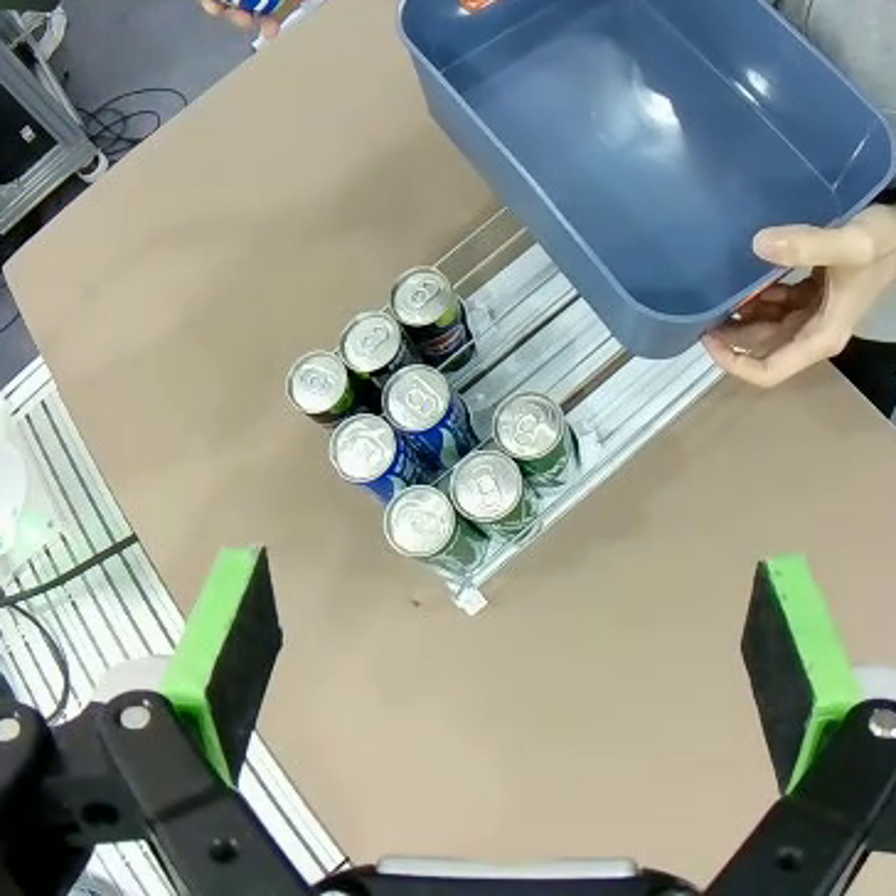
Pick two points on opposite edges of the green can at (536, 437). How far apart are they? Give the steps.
Real size ≈ 4.7 cm
Endpoints: (513, 459), (562, 414)
Size in pixels = √((562 - 513)² + (459 - 414)²) = 67 px
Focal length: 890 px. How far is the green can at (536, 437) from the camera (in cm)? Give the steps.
Depth = focal length · real size / size in pixels = 890 · 4.7 / 67 = 62.4 cm
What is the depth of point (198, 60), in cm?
221.4
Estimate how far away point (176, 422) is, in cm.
84.0
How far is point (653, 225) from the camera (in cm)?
56.5
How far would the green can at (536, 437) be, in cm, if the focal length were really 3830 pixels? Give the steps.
Depth = focal length · real size / size in pixels = 3830 · 4.7 / 67 = 268.7 cm
